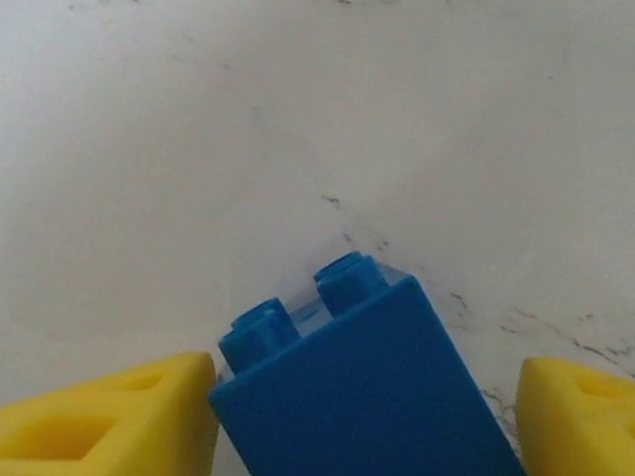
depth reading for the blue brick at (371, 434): 78mm
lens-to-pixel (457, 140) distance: 108mm
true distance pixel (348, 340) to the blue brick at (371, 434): 13mm
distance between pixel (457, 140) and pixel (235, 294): 51mm
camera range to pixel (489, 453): 78mm
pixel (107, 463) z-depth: 64mm
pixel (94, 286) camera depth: 106mm
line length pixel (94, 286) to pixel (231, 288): 24mm
